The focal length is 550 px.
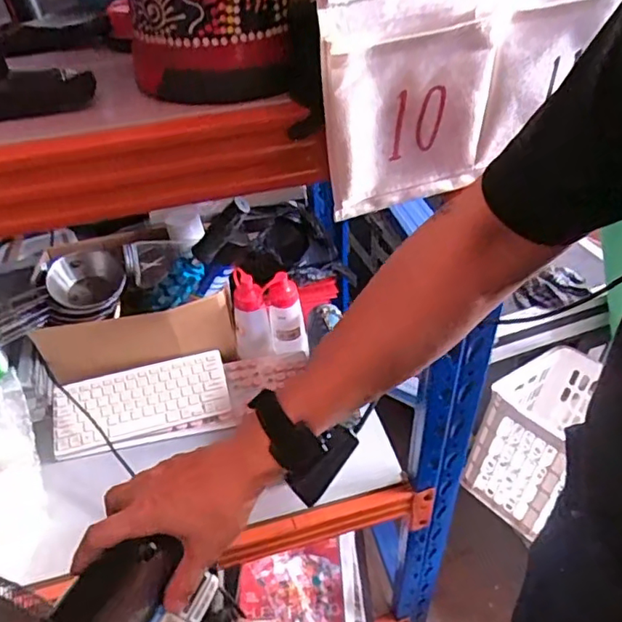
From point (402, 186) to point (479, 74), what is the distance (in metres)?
0.10

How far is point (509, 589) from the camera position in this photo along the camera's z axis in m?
1.29

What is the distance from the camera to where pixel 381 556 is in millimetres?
1211

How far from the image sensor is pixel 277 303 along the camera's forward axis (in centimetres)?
91.5

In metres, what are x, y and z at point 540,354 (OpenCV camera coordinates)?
(0.509, 0.098, 1.227)

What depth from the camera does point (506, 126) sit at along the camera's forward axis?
0.43 meters

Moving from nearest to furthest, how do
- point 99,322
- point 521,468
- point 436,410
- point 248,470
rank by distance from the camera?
point 248,470 < point 436,410 < point 99,322 < point 521,468

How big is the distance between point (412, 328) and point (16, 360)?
2.467ft

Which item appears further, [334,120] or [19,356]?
[19,356]

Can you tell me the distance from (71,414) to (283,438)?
1.978 feet

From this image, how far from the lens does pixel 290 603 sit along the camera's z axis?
3.663ft

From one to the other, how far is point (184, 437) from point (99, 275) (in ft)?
1.04

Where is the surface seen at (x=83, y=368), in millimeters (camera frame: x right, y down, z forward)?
(-391, 99, 949)

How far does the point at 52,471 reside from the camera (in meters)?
0.86

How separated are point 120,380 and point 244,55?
2.178 ft

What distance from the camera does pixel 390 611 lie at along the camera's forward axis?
3.767 feet

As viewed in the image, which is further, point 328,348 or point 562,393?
point 562,393

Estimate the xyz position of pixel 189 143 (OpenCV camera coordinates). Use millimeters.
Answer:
(-85, -118, 388)

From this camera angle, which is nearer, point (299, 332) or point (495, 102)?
point (495, 102)

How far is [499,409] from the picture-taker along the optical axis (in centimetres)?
109.5

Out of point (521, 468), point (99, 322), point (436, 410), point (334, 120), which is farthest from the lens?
point (521, 468)

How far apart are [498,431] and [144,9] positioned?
3.275 feet

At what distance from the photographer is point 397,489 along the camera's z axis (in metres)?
0.81
